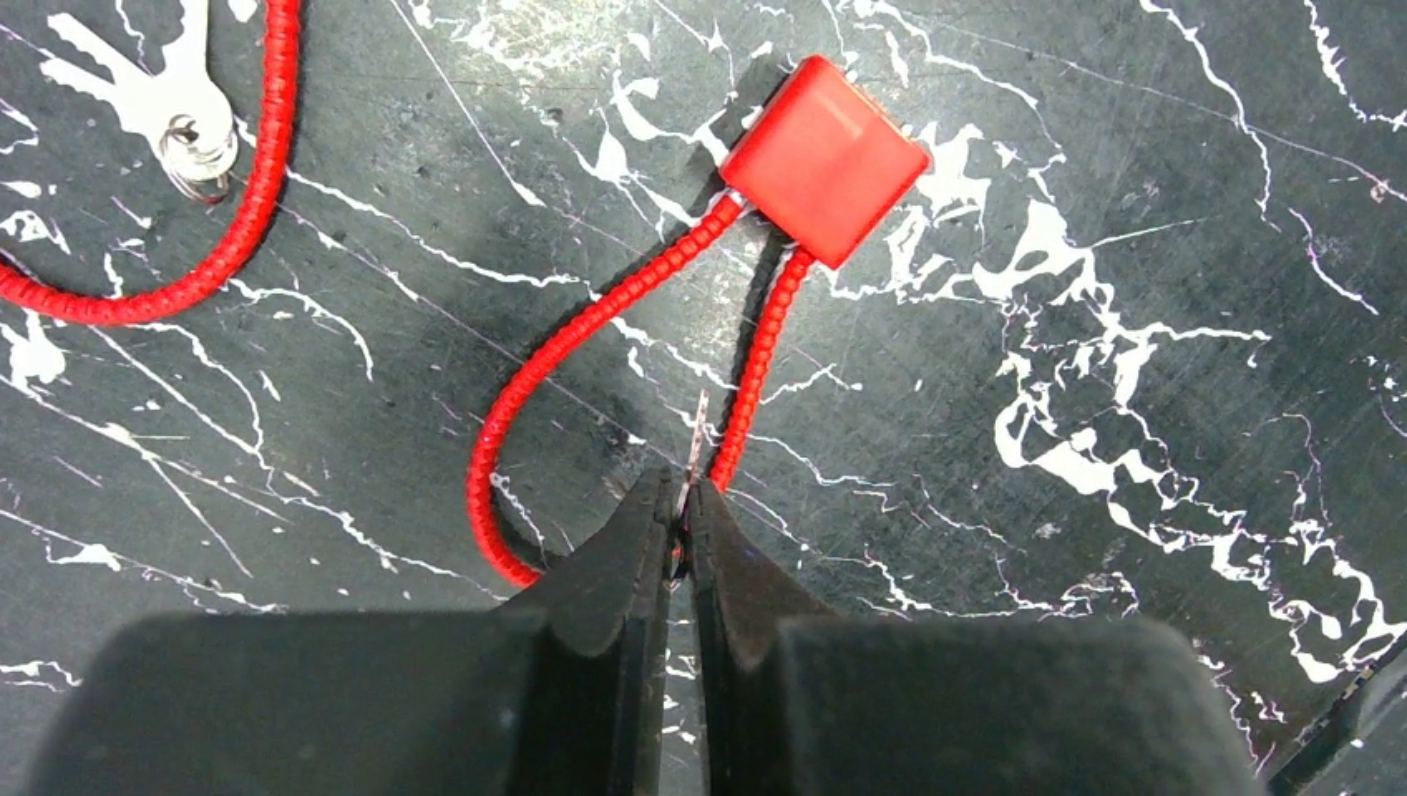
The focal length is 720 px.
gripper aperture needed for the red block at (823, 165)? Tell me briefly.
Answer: The breadth of the red block at (823, 165) is about 3.3 cm.
